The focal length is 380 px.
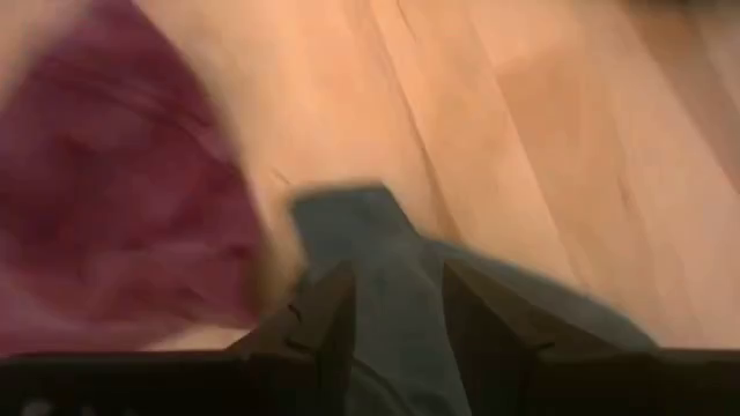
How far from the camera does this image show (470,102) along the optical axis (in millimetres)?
189

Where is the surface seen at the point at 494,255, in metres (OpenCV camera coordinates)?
(0.062, 0.022, 0.184)

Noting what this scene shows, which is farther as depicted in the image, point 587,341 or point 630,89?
point 630,89

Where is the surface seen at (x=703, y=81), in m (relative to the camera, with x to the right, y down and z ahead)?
(0.153, -0.059, 0.169)

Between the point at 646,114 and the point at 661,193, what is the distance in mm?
37

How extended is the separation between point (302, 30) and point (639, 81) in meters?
0.172

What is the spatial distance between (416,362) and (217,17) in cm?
22.1

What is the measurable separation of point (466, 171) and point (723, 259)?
0.118 m

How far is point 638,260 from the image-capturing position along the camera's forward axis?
0.171 m

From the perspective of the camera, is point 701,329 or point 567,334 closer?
point 567,334

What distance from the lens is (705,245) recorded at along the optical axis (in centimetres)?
16.6

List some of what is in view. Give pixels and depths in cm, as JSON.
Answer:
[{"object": "maroon hat", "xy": [116, 208], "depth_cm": 19.0}]

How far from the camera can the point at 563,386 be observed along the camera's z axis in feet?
0.174

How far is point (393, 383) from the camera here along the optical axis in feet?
0.604

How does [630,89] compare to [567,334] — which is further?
[630,89]

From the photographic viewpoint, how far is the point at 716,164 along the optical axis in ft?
0.548

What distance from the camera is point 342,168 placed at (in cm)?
20.0

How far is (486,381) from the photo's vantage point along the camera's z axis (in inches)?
3.04
